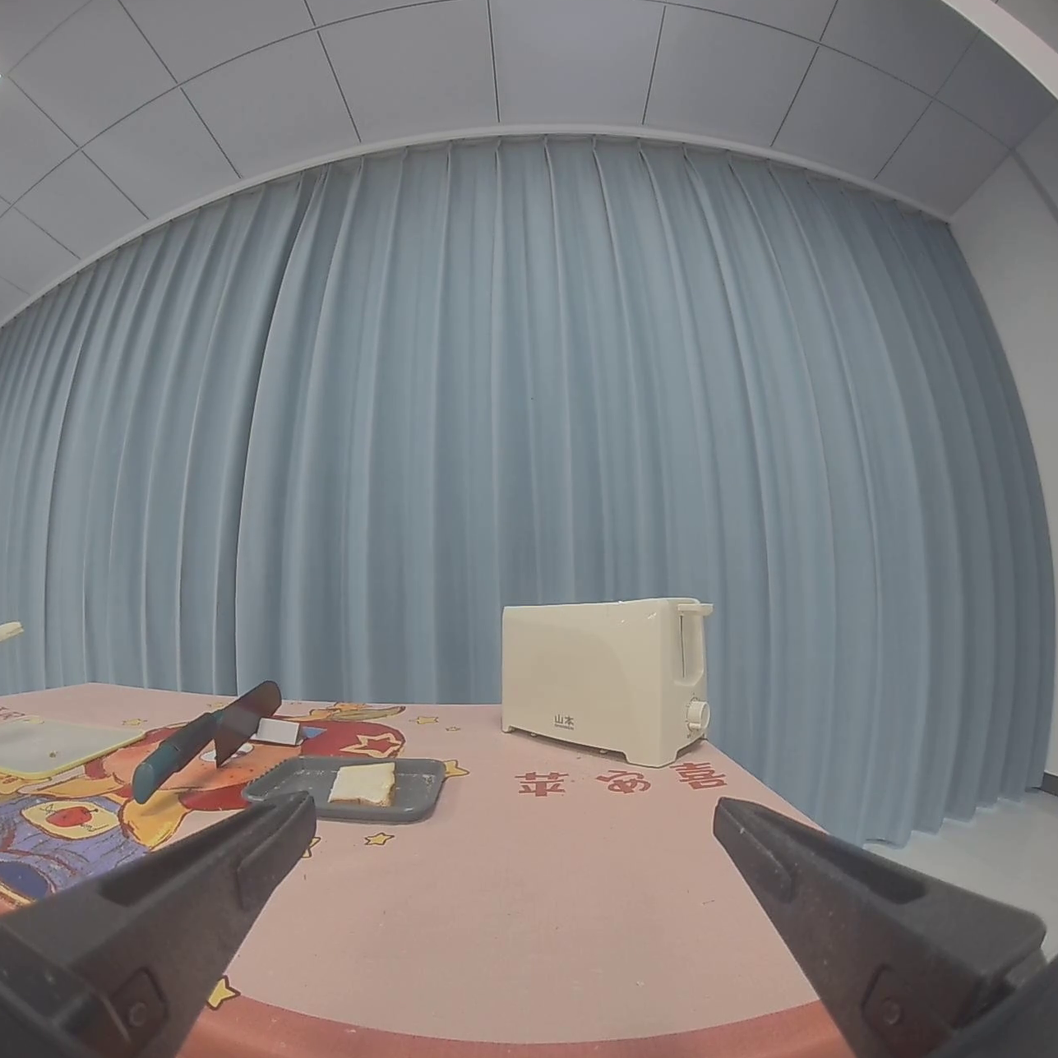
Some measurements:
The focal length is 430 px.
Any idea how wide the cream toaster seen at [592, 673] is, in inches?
5.9
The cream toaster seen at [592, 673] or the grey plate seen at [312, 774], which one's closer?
grey plate
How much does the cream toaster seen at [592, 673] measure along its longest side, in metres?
0.236
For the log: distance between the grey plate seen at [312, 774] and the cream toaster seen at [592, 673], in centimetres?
29.0
